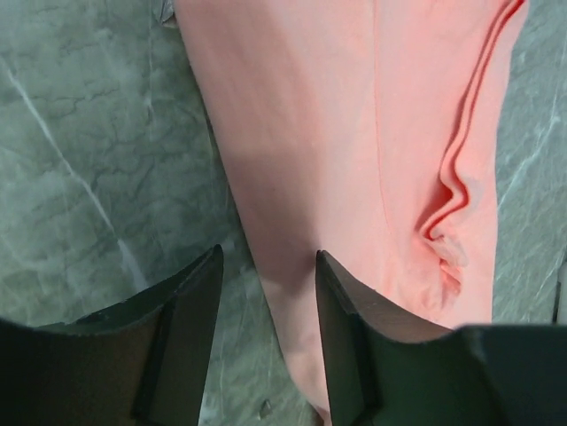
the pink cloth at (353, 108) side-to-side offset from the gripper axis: Right by 3.7 cm.
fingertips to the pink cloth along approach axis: 5.6 cm.
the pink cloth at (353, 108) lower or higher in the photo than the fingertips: Higher.
